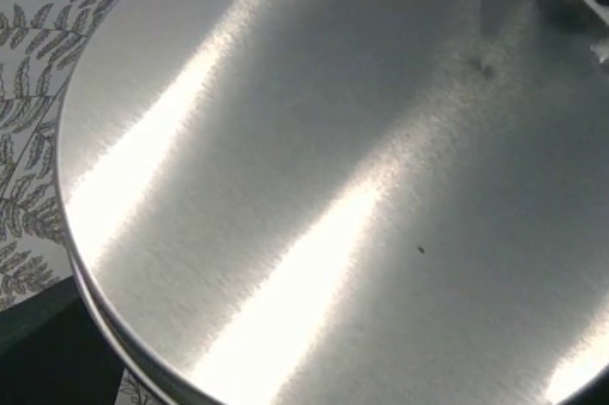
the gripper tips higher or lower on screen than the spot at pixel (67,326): Higher.
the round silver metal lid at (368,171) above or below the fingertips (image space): Above.
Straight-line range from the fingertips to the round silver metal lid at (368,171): 2.6 inches.
